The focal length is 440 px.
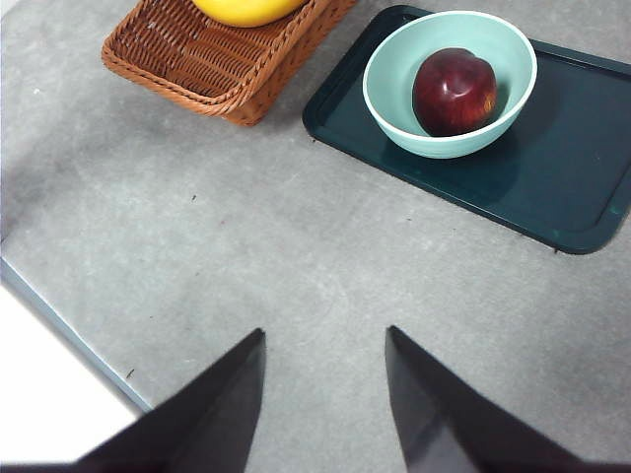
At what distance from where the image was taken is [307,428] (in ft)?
0.98

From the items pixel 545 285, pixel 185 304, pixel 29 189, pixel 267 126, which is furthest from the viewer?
pixel 29 189

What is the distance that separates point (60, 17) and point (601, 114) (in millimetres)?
650

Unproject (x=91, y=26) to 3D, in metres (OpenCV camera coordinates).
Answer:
(-0.295, -0.266, 0.567)

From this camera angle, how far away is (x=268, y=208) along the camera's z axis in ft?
1.25

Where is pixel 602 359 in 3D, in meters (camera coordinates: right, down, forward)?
(0.171, 0.076, 0.273)

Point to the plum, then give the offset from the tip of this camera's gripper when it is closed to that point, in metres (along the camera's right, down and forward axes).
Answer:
(455, 90), offset (0.091, -0.132, 0.190)

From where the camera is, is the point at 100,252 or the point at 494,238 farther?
the point at 100,252

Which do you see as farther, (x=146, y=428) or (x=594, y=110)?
(x=594, y=110)

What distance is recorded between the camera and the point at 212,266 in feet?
1.22

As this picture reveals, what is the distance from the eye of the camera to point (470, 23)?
34.3cm

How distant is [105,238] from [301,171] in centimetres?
19.3

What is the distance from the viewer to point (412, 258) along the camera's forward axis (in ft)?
1.09

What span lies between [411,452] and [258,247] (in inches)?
11.06

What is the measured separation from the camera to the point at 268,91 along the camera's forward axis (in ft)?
1.34

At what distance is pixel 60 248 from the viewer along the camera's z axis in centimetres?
42.2

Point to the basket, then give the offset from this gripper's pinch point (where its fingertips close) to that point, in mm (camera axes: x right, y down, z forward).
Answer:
[197, 58], offset (-134, -217, 350)

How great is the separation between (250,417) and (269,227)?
0.27 metres

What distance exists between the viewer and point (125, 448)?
7.0cm
